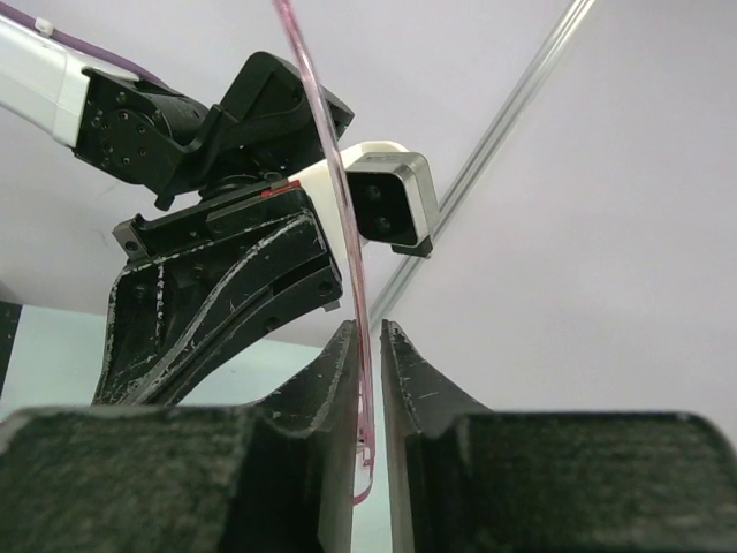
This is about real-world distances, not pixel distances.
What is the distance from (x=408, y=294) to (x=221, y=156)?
80.0cm

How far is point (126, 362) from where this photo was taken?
0.626 ft

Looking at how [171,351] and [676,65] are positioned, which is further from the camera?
[676,65]

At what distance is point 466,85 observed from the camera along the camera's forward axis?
34.01 inches

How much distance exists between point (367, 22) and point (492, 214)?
42.7cm

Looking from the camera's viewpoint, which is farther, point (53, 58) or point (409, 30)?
point (409, 30)

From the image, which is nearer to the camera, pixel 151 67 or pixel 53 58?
pixel 53 58

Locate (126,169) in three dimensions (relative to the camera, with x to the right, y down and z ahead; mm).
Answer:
(-159, -71, 286)

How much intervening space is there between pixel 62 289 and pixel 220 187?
653 millimetres

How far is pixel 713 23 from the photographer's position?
0.665 meters

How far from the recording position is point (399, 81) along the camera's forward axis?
80.4 centimetres

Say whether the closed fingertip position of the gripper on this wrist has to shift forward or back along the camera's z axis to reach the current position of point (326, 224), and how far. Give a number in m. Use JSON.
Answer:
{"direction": "forward", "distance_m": 0.091}

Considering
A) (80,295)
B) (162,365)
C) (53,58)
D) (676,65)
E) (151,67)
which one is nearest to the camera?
(162,365)

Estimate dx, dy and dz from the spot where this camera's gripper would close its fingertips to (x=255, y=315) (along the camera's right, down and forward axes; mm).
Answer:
(-58, 1, 74)

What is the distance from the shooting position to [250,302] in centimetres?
22.1

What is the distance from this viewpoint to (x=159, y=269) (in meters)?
0.217

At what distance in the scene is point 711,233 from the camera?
2.011 ft

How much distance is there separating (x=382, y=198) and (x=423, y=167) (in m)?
0.025

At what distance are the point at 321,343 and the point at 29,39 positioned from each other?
871 millimetres

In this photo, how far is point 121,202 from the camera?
2.375 ft

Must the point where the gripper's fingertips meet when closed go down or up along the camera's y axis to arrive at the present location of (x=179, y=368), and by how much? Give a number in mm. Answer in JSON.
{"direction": "down", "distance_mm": 22}

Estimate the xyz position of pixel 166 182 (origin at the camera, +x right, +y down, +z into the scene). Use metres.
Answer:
(-0.131, -0.062, 0.284)

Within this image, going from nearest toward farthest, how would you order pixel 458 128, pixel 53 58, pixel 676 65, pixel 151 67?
1. pixel 53 58
2. pixel 151 67
3. pixel 676 65
4. pixel 458 128

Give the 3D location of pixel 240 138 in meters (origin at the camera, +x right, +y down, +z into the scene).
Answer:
(-0.084, -0.089, 0.284)

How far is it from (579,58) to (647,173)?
28.3cm

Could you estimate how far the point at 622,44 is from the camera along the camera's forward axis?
2.515 ft

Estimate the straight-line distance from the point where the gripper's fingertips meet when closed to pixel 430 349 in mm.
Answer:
840
